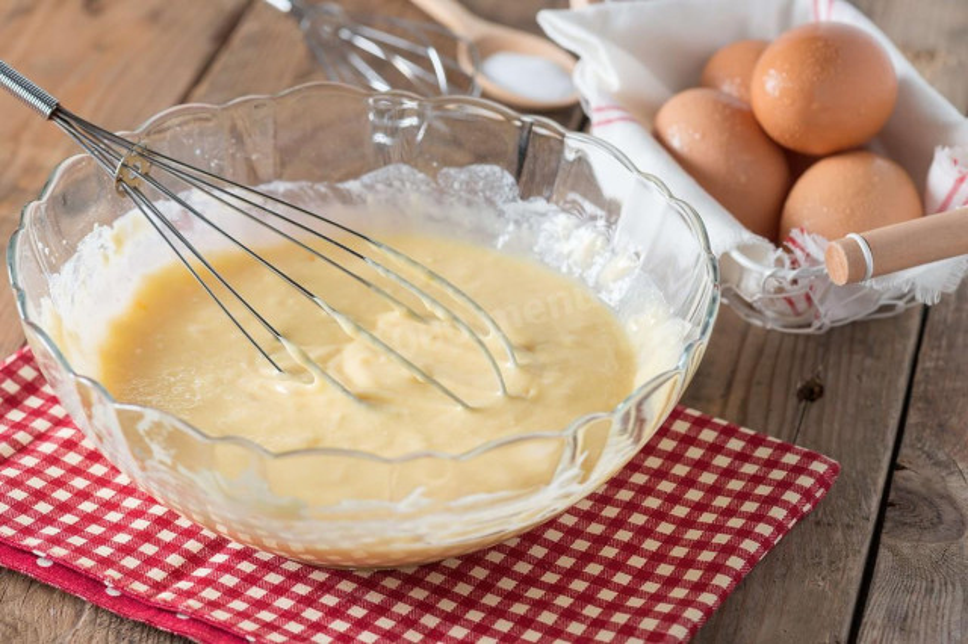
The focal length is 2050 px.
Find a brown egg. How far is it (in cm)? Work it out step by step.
Position in the image: (726, 154)
Edge pixels: (675, 95), (778, 221)
Apparent size = sqrt((778 - 675)^2 + (221 - 95)^2) = 163 px
Real size: about 5.4 cm
Distance from the camera = focal length * real size / apparent size = 2050 * 5.4 / 163 = 67.9 cm
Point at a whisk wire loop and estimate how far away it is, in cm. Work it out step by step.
Position in the image: (374, 244)
Edge pixels: (74, 117), (513, 346)
Apparent size = sqrt((513 - 74)^2 + (346 - 117)^2) = 495 px
Real size: about 14.4 cm
Distance from the camera = focal length * real size / apparent size = 2050 * 14.4 / 495 = 59.6 cm
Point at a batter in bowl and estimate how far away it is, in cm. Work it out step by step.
Position in the image: (394, 399)
Edge pixels: (103, 354), (634, 359)
Apparent size = sqrt((634 - 103)^2 + (359 - 354)^2) = 531 px
Real size: about 15.3 cm
Distance from the camera = focal length * real size / apparent size = 2050 * 15.3 / 531 = 59.1 cm
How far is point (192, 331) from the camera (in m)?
0.604
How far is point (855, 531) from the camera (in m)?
0.591
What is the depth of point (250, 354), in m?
0.589
